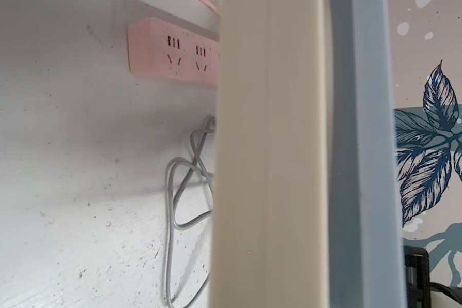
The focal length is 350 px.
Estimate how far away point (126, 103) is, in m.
0.296
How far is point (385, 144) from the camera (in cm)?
6.4
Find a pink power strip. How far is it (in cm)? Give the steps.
Position in the image: (170, 52)
Edges: (169, 79), (176, 25)
Apparent size = √((176 - 169)² + (79 - 25)²) = 54 px
True size ≈ 4.6 cm
Distance from the camera = focal length × true size / apparent size = 350 × 4.6 / 54 = 29.8 cm
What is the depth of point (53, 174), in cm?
23.8
